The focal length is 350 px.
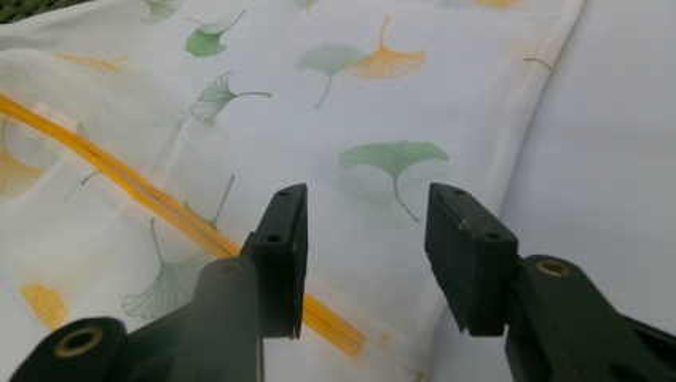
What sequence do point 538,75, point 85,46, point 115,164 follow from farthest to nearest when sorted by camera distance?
point 85,46, point 115,164, point 538,75

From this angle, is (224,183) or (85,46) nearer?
(224,183)

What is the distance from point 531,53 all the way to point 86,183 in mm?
306

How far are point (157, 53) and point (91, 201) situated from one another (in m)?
0.152

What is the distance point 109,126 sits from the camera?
0.270 metres

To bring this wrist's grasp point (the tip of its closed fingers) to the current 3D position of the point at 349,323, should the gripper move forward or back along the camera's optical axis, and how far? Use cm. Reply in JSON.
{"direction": "forward", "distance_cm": 4.0}

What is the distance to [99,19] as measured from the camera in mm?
368

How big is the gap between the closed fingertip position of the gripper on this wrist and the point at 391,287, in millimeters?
60

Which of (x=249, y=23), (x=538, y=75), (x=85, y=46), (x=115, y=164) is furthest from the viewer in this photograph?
(x=85, y=46)

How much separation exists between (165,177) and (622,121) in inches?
10.32

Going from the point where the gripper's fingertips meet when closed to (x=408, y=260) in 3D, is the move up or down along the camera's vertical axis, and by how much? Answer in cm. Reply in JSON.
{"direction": "down", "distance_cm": 2.6}

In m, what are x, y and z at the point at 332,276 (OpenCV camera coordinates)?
(-0.003, 0.041, 0.166)

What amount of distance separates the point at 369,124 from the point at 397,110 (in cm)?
2.0

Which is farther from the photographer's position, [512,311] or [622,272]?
[622,272]

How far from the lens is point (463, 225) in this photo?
8.0cm

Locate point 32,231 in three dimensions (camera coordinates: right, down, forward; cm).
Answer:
(-20.6, 2.8, 23.2)

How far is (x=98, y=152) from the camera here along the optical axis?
0.258 m

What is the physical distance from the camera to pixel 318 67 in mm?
249

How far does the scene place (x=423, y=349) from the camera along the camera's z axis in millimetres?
141

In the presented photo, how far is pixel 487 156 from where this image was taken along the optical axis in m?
0.178

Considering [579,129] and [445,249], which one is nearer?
[445,249]

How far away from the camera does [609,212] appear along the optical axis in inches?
5.92

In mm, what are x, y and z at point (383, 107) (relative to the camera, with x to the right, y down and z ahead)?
(28, -52, 214)

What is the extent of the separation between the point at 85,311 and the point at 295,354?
128 millimetres

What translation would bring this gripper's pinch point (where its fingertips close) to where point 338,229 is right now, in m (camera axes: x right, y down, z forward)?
(-0.008, 0.014, 0.065)

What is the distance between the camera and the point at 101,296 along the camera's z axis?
0.193 metres

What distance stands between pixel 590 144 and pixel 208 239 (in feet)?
0.672
